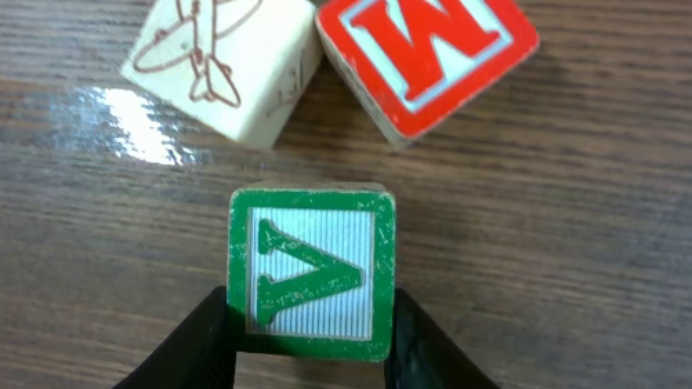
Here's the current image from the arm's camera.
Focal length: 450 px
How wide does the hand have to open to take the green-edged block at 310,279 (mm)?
30 millimeters.
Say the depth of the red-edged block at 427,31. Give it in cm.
8.1 centimeters.
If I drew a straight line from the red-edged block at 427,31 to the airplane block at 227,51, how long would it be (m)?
0.038 meters.
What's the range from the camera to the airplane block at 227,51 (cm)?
8.6 centimeters.
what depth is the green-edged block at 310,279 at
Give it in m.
0.081 meters.
